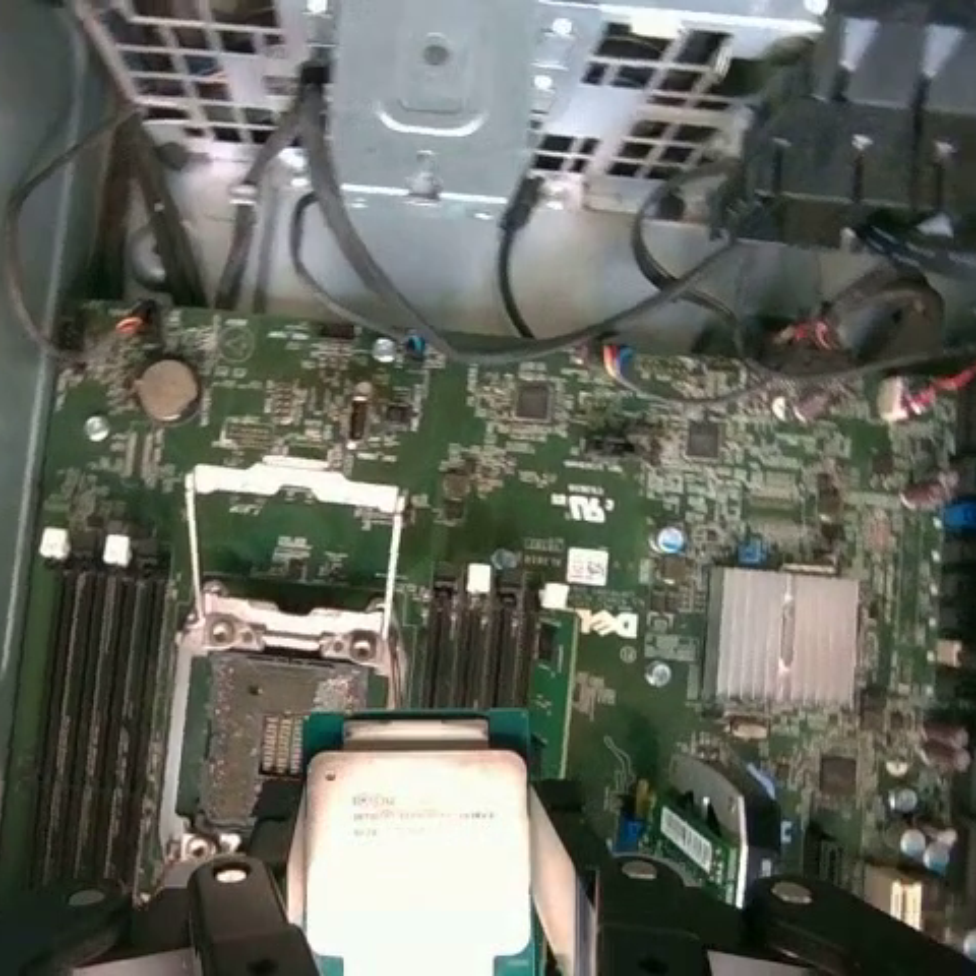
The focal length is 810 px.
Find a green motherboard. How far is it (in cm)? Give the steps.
Pixel: (586, 537)
Edges: (29, 596), (932, 609)
Span in pixels = √((932 − 29)² + (609 − 596)²) = 903 px
Actual span ≈ 30.0 cm
Depth = focal length × actual span / span in pixels = 810 × 30.0 / 903 = 26.9 cm
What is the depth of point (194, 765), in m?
0.265
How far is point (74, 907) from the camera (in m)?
0.100
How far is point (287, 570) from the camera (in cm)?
26.9
